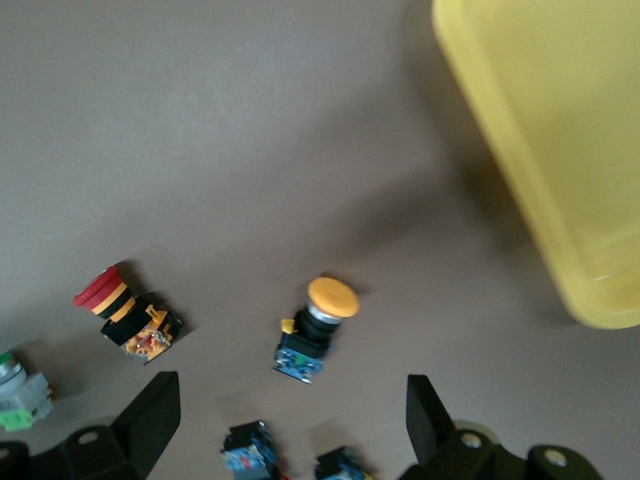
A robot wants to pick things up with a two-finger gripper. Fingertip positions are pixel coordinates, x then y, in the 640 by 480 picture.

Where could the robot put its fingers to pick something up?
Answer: [[102, 262], [166, 352]]

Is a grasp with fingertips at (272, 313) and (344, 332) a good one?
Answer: Yes

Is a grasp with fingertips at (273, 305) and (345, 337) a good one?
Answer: Yes

